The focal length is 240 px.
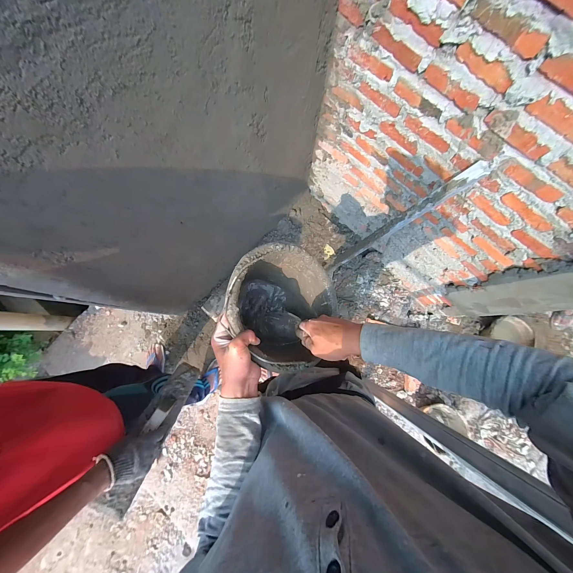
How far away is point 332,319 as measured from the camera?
424mm

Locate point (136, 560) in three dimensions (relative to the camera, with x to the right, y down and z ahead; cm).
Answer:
(-81.5, 149.0, 131.1)

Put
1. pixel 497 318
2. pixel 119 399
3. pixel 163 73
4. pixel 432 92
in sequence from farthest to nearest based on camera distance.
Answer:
pixel 497 318
pixel 119 399
pixel 432 92
pixel 163 73

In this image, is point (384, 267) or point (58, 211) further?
point (384, 267)

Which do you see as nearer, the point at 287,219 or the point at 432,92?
the point at 432,92

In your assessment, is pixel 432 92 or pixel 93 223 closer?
pixel 93 223

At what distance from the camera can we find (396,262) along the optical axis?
4.498ft

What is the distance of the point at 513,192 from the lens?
2.196ft

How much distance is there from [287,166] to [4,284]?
3.237ft

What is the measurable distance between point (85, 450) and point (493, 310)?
4.981 ft

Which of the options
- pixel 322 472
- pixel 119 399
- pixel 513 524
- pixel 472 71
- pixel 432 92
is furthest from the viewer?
pixel 119 399

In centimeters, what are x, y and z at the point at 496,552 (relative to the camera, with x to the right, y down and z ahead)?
(13.0, 16.5, 14.9)

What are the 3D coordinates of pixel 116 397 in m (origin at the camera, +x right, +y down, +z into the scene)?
(-0.531, 0.345, 0.750)

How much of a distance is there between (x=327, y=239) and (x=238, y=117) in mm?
903

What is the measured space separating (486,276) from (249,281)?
37.97 inches

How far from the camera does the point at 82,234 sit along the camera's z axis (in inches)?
22.48

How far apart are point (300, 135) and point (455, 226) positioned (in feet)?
2.28

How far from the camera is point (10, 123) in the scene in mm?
355

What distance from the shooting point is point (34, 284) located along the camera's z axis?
57.0 centimetres

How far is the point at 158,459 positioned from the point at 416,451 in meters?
1.53

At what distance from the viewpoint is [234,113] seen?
2.133 feet

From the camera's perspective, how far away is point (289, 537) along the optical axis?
19.4 centimetres

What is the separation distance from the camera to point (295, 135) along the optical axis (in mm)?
941
